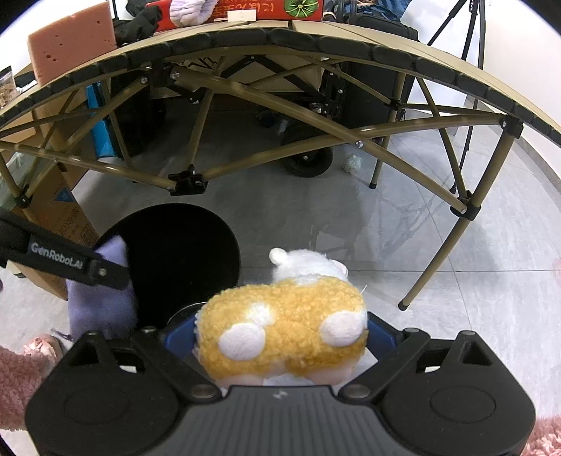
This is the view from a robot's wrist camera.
Estimate the distance between the camera and the surface at <288, 76>. I need it in cm. No need to be exact. Reply in plain English.
The camera sees the surface at <288, 76> at a depth of 60 cm.
Less than 50 cm from the camera: is that where the surface at <376, 80> is?
nope
In terms of distance from the camera, by what margin does the surface at <251, 113> exceed the surface at <467, 230>, in cm? No need to be exact. Reply in plain English.
Taking the surface at <467, 230> as the reference, the surface at <251, 113> is farther away by 41 cm.
How do the surface at <287, 71> and the surface at <261, 128> compare, which is closer to the camera? Reply in plain English.
In the comparison between the surface at <287, 71> and the surface at <261, 128>, the closer to the camera is the surface at <287, 71>.
What distance is the surface at <201, 119> from the camera at, in cm? No need to be exact. Reply in plain English.
The range from the camera to the surface at <201, 119> is 34 cm.
